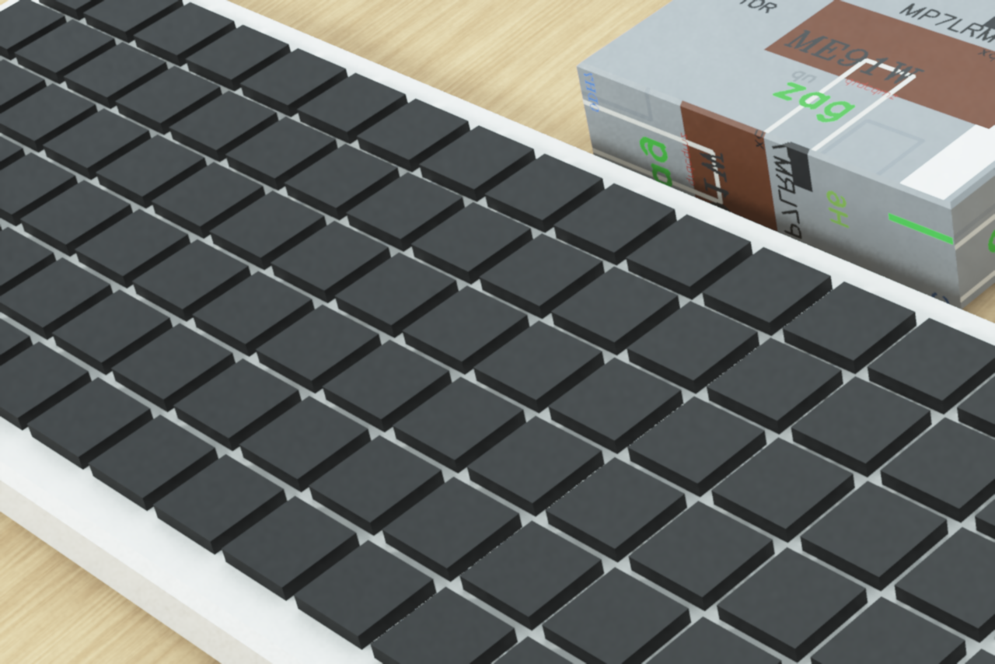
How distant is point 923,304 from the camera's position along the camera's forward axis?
46.7cm

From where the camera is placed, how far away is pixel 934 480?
0.42 m

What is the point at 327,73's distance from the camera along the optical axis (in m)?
0.56

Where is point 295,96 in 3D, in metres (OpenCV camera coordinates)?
(-0.041, -0.048, 0.556)

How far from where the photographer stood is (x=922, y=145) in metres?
0.49

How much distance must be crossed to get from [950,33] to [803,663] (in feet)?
0.53

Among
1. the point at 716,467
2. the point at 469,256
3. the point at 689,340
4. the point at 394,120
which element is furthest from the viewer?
the point at 394,120

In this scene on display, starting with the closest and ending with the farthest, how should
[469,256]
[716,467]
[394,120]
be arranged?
[716,467] < [469,256] < [394,120]

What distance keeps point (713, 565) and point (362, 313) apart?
10.1 centimetres

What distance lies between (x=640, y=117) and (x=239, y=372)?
99 millimetres

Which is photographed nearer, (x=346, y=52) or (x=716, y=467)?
(x=716, y=467)

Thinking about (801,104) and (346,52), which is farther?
(346,52)

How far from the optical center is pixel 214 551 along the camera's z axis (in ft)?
1.47

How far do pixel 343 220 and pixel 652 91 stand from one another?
0.06 meters

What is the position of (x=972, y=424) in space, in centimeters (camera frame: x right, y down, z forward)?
(7.7, 1.5, 43.8)

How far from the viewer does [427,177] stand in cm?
52.7

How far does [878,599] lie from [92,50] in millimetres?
252

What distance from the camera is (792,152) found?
0.50 meters

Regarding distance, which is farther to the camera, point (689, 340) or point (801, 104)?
point (801, 104)

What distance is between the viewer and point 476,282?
496 mm

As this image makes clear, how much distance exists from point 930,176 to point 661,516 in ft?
0.29

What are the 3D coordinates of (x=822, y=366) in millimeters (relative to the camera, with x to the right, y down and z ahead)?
(54, 6, 453)

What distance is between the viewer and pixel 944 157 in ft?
1.59
